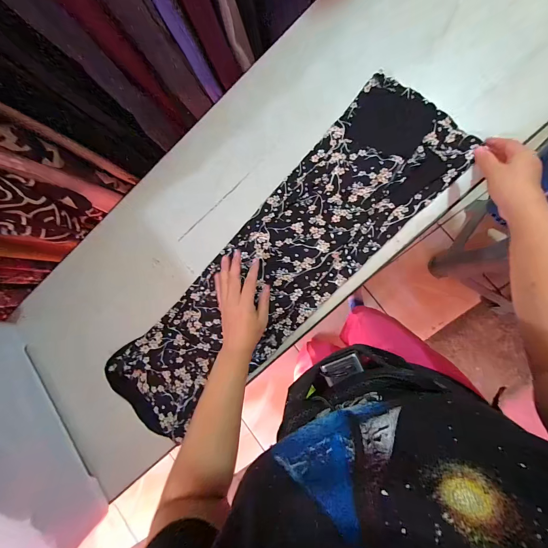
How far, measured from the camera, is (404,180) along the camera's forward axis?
1.496ft

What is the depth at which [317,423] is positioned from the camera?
0.286 meters

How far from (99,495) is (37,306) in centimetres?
38.4

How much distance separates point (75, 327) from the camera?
1.858ft

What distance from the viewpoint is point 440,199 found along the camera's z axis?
45.8cm

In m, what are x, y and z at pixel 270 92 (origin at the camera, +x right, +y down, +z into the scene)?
(-0.007, -0.331, 0.499)

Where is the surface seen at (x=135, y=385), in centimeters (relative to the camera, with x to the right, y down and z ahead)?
(-27.0, 21.7, 53.1)

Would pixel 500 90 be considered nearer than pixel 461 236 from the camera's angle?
Yes

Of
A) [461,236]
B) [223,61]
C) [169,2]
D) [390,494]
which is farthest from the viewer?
[461,236]

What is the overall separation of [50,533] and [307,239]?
2.078 feet

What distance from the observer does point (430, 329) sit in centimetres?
111.8

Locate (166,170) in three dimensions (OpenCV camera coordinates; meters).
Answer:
(-0.209, -0.200, 0.530)

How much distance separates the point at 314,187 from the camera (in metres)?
0.478

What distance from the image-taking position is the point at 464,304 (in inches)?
41.68

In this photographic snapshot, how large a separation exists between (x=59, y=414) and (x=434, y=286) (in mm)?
1238

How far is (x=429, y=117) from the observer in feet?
1.516

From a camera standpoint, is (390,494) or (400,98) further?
(400,98)

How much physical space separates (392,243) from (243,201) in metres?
0.286

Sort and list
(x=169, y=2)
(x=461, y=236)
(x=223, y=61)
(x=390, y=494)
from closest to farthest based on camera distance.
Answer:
(x=390, y=494) → (x=169, y=2) → (x=223, y=61) → (x=461, y=236)

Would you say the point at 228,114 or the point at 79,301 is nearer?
the point at 228,114

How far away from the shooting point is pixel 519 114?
432 mm

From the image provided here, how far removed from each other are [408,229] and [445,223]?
805 millimetres

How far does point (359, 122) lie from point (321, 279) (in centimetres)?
28.1
